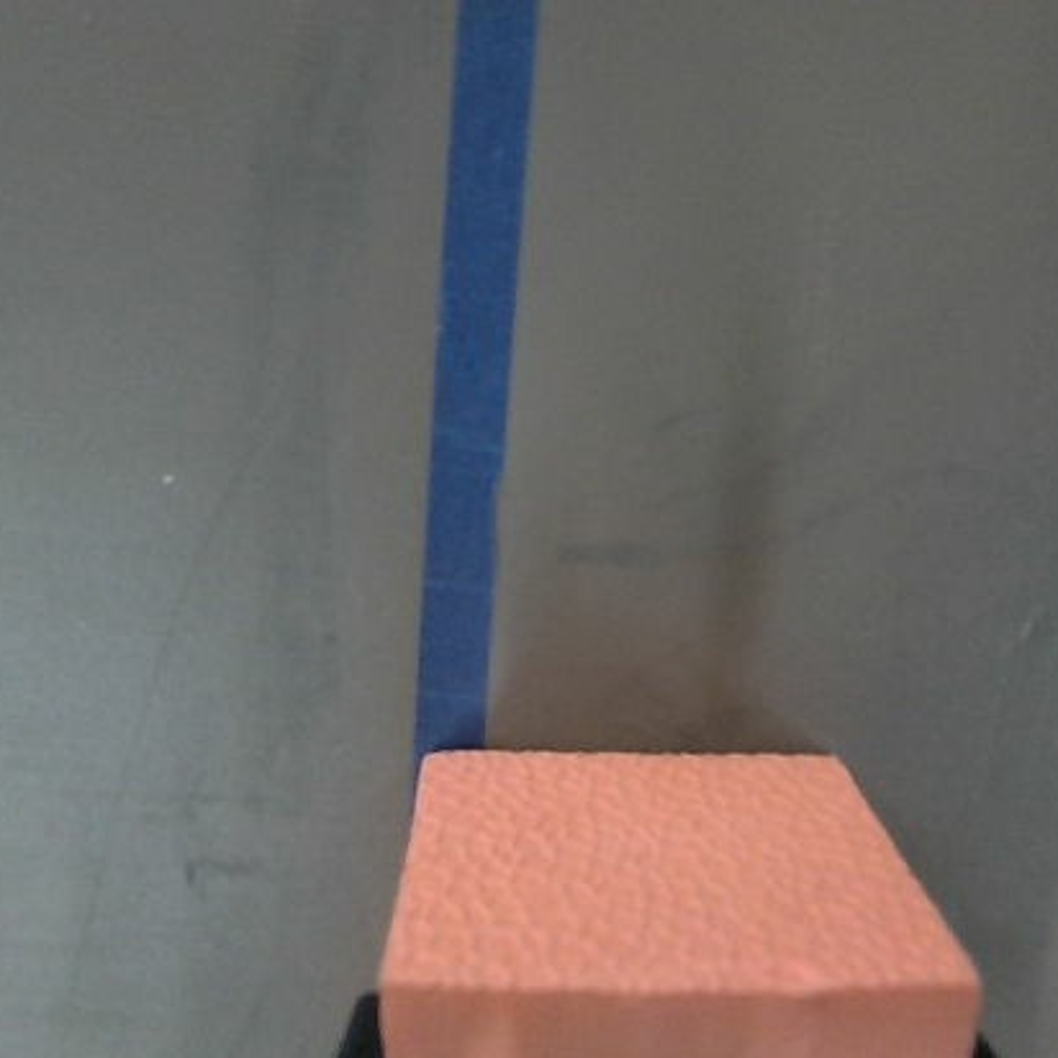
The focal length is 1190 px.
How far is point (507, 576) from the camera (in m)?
0.167
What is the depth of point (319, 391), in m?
0.160
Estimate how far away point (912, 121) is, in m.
0.153
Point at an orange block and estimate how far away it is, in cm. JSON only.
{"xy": [679, 1000], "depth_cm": 11.6}
